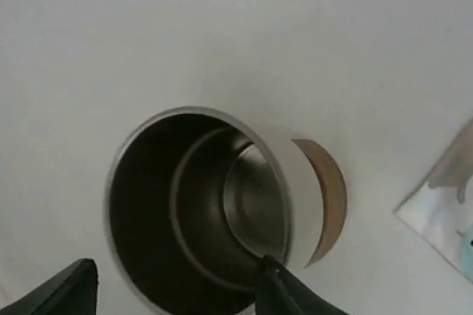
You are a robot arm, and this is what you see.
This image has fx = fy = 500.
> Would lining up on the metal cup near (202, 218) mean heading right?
yes
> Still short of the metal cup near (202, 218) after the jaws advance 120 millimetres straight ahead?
no
